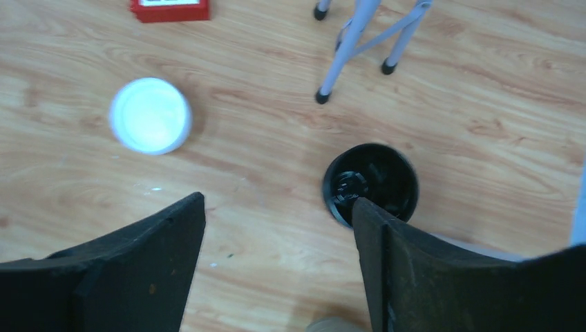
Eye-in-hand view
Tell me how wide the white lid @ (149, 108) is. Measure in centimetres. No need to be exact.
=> 10
